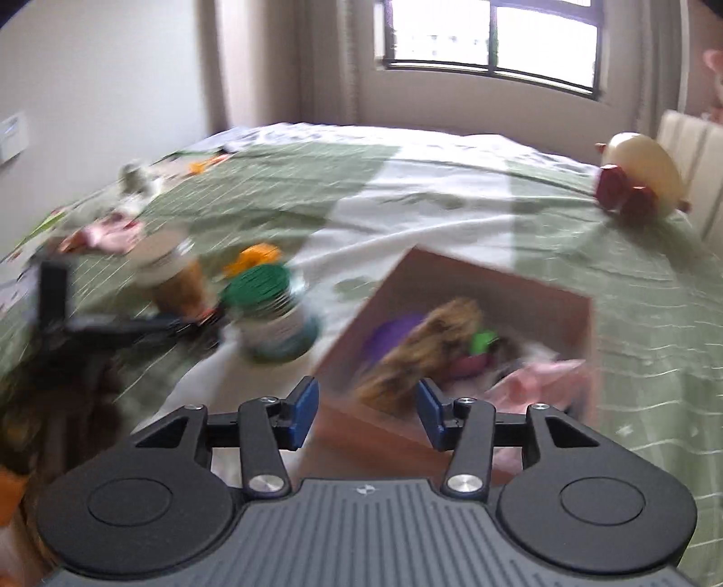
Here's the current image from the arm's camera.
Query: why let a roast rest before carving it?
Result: Resting lets the juices settle back into the meat so it stays moist.
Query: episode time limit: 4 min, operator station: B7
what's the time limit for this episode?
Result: 4 min
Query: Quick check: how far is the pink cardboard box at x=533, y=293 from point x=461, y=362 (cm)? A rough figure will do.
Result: 11 cm.
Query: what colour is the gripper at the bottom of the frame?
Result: The gripper is mostly black with blue tips.
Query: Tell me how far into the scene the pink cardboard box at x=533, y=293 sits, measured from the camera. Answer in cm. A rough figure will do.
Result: 30 cm.
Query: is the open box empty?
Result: no, it has things in it
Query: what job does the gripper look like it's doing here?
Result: sorting or tidying items on a bed
